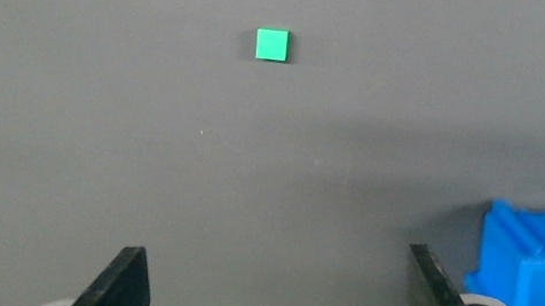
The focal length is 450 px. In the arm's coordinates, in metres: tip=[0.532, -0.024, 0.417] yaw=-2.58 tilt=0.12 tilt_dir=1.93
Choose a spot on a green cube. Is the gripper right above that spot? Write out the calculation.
Green cube: pixel (271, 47)
Going straight down, the gripper lands at: (306, 89)
Error right in the image ≈ -0.039 m
Error up in the image ≈ 0.058 m
Image right, in the arm's axes = (cos(yaw), sin(yaw)) = (cos(-2.58), sin(-2.58)) = (-0.846, -0.533)
Image up, in the arm's axes = (-sin(yaw), cos(yaw)) = (0.533, -0.846)
Move = error right × image right + error up × image up = -0.039 × (-0.846, -0.533) + 0.058 × (0.533, -0.846) = (0.064, -0.028) m
Target = tip + move = (0.532, -0.024) + (0.064, -0.028) = (0.596, -0.052) m
Length of the move = √(0.064² + (-0.028)²) = 0.070 m
Lined up (within 0.02 m)? 0.070 ≥ 0.02, so no
